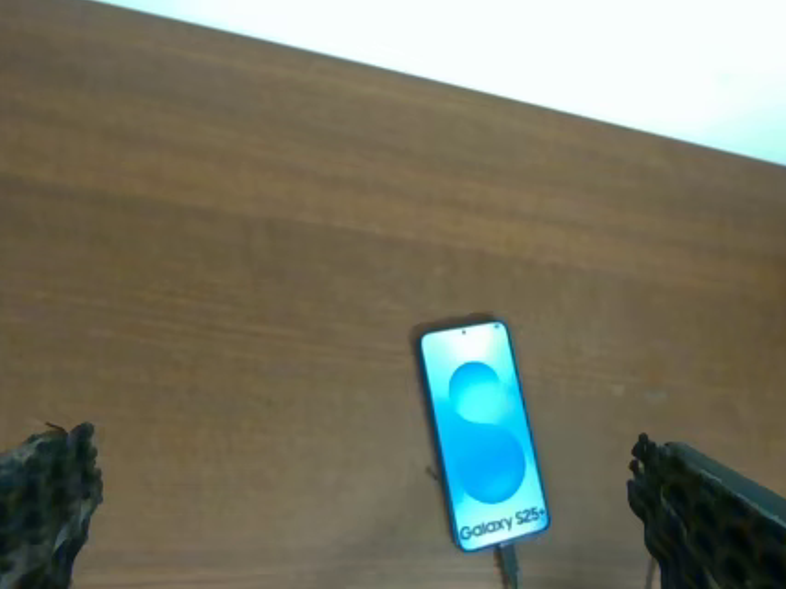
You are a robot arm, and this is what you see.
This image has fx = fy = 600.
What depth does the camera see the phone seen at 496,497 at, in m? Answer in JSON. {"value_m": 0.435}
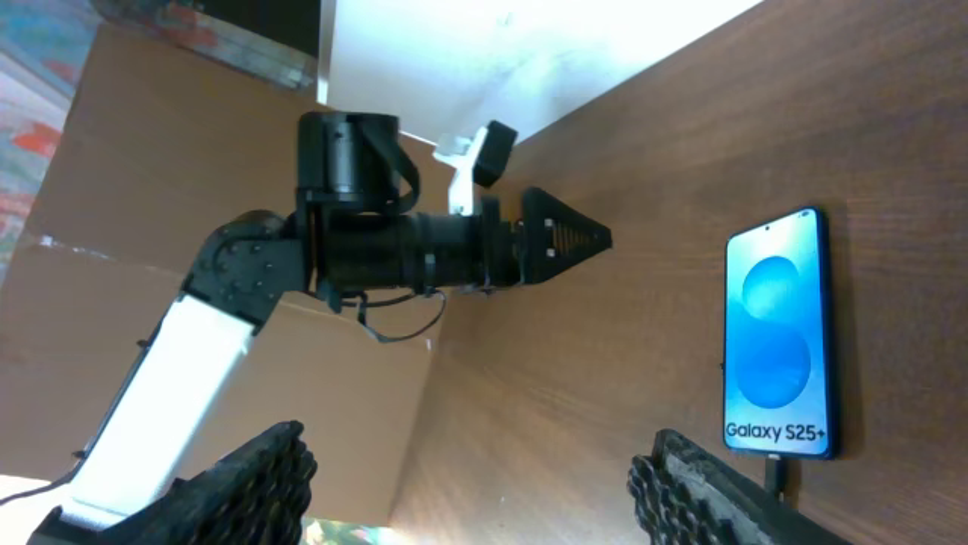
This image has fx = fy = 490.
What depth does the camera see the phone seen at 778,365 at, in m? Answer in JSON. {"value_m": 0.310}
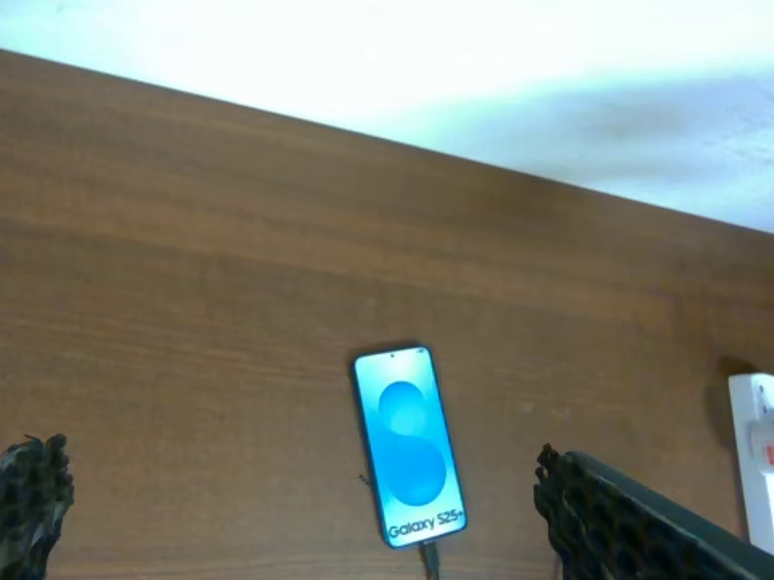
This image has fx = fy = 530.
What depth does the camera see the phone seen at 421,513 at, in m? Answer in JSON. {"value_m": 0.432}
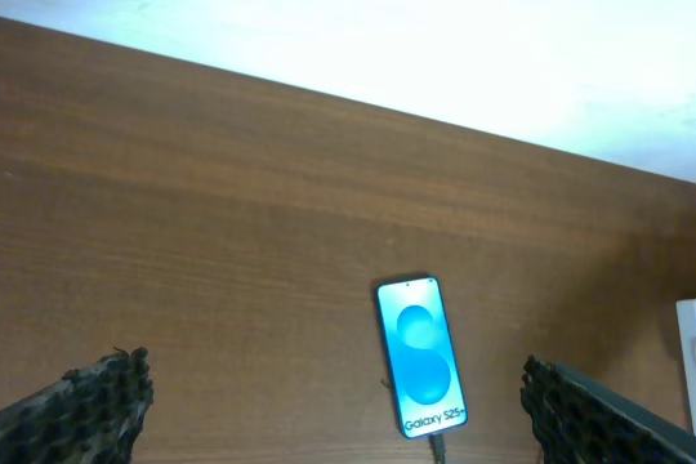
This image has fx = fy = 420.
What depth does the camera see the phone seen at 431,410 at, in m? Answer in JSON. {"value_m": 0.433}
